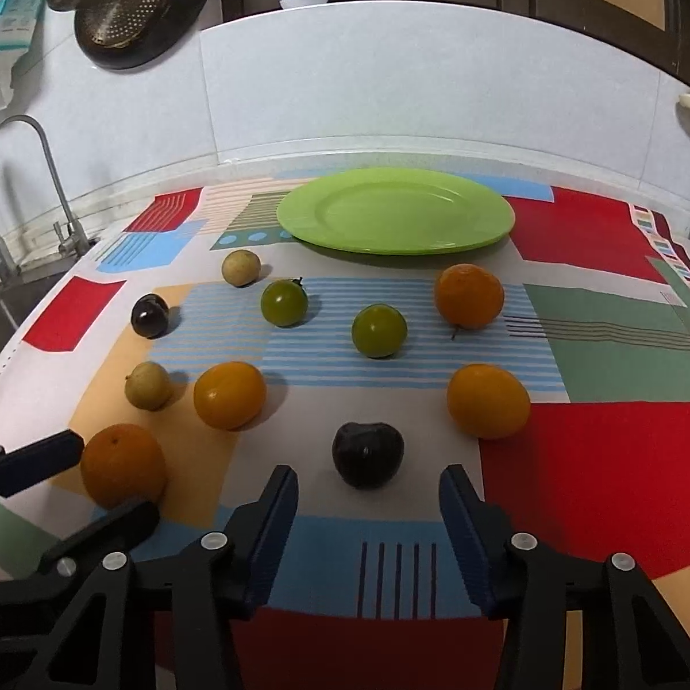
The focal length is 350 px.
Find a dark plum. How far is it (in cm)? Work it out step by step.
Location: (368, 453)
Edge pixels: (332, 455), (402, 457)
Size in pixels = √((402 - 332)² + (457 - 455)²) = 70 px
Actual size ≈ 2.7 cm
Distance = focal length × actual size / size in pixels = 350 × 2.7 / 70 = 13.5 cm
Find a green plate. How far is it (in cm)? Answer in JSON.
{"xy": [396, 209], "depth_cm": 31.5}
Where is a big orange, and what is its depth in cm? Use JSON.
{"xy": [122, 466], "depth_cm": 11.4}
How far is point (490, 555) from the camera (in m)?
0.071
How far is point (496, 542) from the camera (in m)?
0.075
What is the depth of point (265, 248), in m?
0.282
